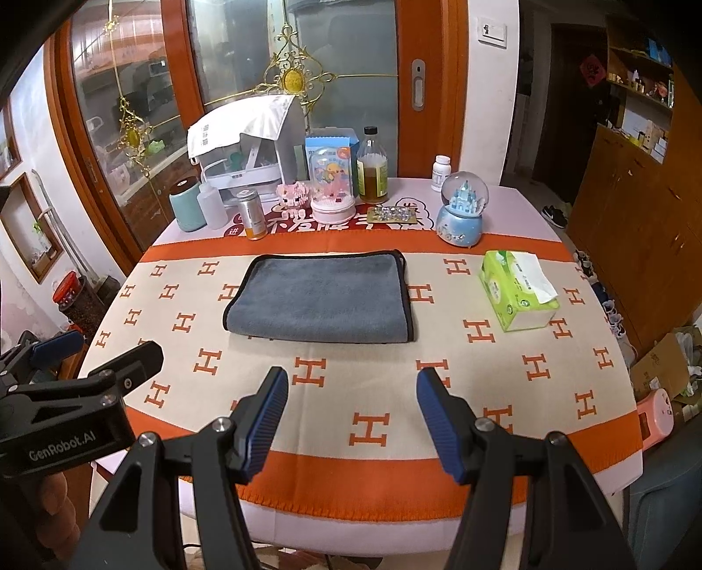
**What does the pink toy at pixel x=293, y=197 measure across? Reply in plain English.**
Something like 75 millimetres.

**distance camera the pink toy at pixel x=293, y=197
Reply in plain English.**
Looks like 600 millimetres.

